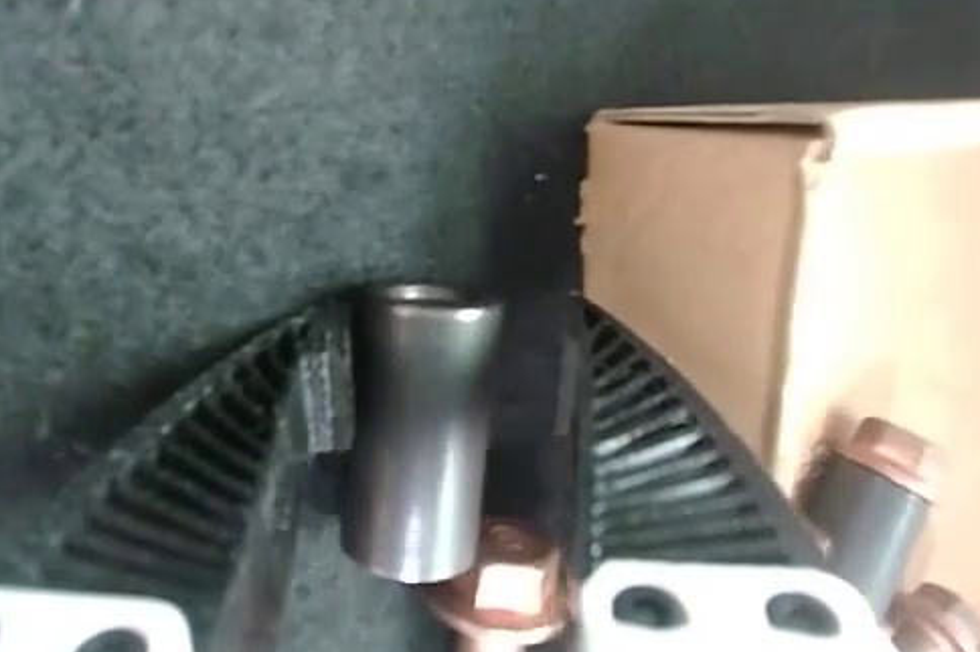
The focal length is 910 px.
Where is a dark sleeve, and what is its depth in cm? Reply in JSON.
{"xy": [422, 422], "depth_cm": 12.0}
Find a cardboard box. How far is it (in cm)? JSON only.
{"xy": [889, 252], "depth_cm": 18.7}
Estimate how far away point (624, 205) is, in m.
0.145
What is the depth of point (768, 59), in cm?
16.6
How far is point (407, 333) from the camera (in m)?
0.119
